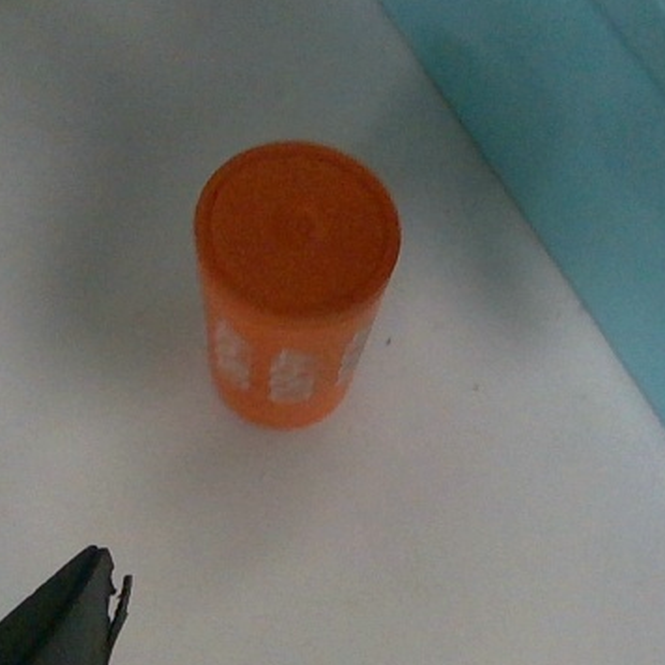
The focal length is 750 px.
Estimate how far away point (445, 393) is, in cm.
24.7
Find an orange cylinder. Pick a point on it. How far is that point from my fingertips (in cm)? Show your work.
Where the fingertips would meet: pixel (382, 553), depth ≈ 10.0 cm
Orange cylinder: pixel (296, 223), depth ≈ 16.7 cm
Ahead = object depth − fingertip depth = 16.7 − 10.0 = 6.7 cm
Right of the fingertips ≈ -1.4 cm
Down from the fingertips ≈ -5.9 cm
Straight-line distance = √(ahead² + right² + down²) = √(6.7² + (-1.4)² + (-5.9)²) = 9.0 cm
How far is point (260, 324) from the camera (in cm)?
16.1
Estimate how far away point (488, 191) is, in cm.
27.2
